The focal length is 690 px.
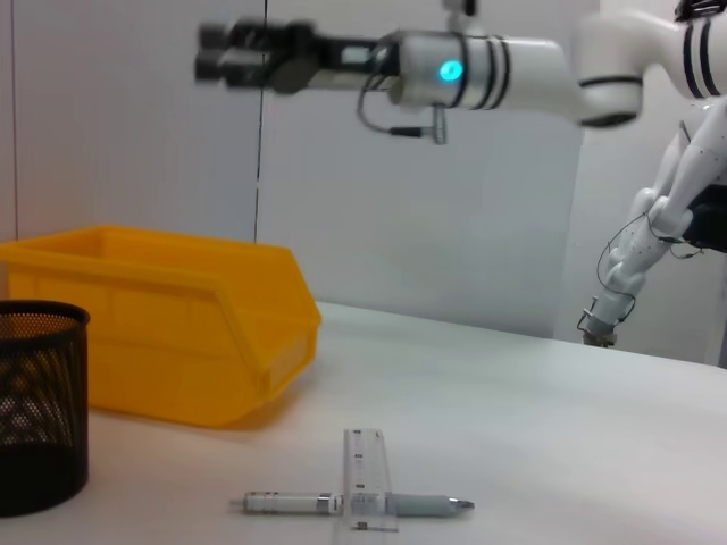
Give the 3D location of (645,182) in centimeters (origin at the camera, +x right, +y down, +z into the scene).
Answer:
(100.5, -32.3, 242.2)

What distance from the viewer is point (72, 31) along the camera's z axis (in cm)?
58.4

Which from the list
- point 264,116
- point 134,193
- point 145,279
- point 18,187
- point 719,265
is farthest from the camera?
point 719,265

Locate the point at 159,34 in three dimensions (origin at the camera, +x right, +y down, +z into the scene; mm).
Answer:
(-195, -240, 695)

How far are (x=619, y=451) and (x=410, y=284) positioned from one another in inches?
15.59

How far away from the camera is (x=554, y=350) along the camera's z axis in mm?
788

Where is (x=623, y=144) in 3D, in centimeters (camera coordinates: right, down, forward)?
(92.4, -45.3, 241.8)

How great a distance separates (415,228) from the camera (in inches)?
34.50

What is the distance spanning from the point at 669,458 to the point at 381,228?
455 mm

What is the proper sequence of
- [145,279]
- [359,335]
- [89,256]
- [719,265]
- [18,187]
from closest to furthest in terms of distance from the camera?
[145,279] → [18,187] → [89,256] → [359,335] → [719,265]

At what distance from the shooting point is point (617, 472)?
0.51m

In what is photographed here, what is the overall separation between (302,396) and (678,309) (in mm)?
2129

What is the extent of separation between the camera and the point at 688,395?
2.222ft

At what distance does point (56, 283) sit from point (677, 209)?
169.0 cm

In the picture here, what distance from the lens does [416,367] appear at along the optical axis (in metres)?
0.69

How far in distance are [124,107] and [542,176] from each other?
47.1 cm

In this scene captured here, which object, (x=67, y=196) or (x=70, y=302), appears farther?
(x=67, y=196)

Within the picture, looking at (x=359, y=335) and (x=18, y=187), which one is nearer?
(x=18, y=187)

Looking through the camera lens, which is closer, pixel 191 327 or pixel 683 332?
pixel 191 327

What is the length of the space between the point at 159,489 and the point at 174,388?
0.313 feet

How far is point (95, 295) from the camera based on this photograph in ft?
1.67

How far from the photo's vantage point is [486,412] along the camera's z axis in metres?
0.60

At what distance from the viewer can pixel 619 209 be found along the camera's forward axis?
246.2 centimetres
